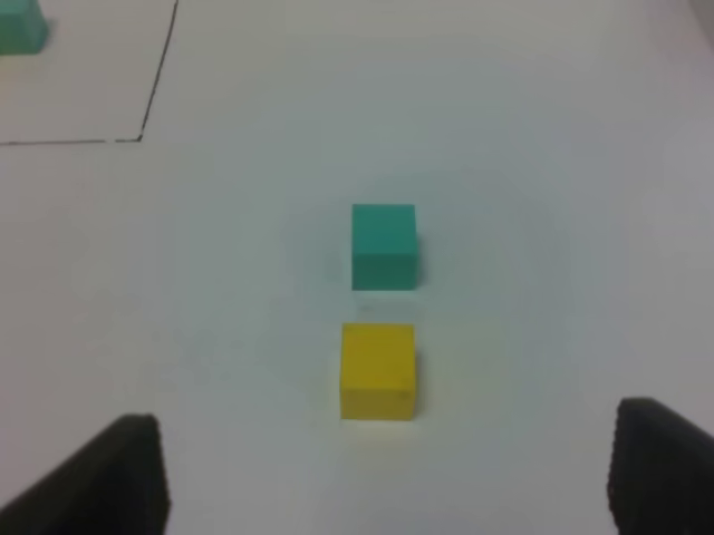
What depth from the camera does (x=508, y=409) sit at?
0.386 metres

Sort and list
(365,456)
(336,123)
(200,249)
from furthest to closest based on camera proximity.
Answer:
(336,123), (200,249), (365,456)

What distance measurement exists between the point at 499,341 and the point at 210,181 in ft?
0.775

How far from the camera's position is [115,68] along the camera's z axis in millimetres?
576

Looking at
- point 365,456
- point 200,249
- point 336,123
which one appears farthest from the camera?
point 336,123

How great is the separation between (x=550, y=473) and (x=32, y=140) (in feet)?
1.418

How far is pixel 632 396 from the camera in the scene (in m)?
0.393

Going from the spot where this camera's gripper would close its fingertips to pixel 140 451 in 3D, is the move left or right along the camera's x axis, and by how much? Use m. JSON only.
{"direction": "left", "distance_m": 0.037}

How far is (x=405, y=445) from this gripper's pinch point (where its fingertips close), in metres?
0.261

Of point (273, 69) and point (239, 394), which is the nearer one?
point (239, 394)

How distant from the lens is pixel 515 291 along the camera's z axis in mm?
438

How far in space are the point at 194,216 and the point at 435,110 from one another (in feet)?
0.698

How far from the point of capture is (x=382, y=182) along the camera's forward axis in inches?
19.62

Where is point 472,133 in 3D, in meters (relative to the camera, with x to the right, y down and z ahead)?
(0.089, -0.106, 0.534)

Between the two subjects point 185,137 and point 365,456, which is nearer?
point 365,456

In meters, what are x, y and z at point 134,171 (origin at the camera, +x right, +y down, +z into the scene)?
(-0.165, -0.071, 0.500)

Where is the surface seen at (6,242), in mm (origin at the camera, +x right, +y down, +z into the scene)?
(-234, -17, 456)

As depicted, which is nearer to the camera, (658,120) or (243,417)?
(243,417)

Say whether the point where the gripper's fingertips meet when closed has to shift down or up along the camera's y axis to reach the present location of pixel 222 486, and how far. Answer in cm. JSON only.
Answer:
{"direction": "down", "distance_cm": 8.4}

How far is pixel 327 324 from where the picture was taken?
16.52 inches

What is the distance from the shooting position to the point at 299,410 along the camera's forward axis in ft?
1.256

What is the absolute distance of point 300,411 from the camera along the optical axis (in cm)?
38.2

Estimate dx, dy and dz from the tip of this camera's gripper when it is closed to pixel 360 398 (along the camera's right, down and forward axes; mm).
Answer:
(-2, 40, 242)

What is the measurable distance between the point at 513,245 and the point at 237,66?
28.7cm

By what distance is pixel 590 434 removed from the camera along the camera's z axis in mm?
378

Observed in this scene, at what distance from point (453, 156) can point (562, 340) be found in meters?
0.172
